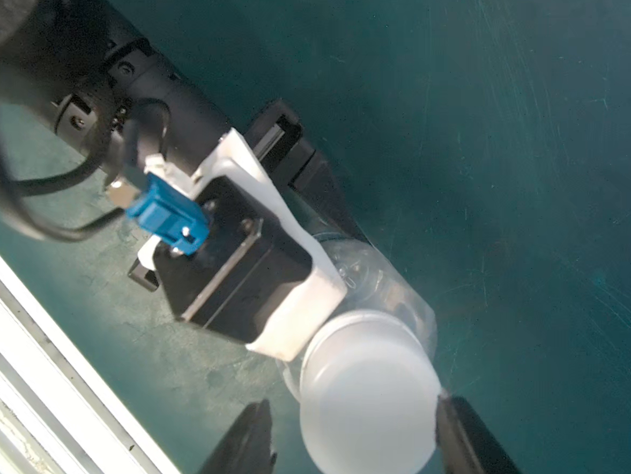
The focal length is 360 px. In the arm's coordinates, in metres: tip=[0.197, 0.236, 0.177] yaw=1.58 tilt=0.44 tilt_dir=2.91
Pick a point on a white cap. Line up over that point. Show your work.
White cap: at (368, 402)
Going straight down, the gripper lands at: (344, 404)
Gap right in the picture ≈ 0.007 m
Gap up in the picture ≈ 0.001 m
Picture right, in the arm's axes = (cos(yaw), sin(yaw)) = (cos(1.58), sin(1.58)) = (-0.009, 1.000)
Picture up, in the arm's axes = (-sin(yaw), cos(yaw)) = (-1.000, -0.009)
Move = gap right * picture right + gap up * picture up = 0.007 * (-0.009, 1.000) + 0.001 * (-1.000, -0.009) = (-0.001, 0.007) m
Target = tip + move = (0.197, 0.236) + (-0.001, 0.007) = (0.196, 0.243) m
Length of the move = sqrt((-0.001)^2 + 0.007^2) = 0.007 m
Already lined up (within 0.02 m)? 0.007 < 0.02, so yes
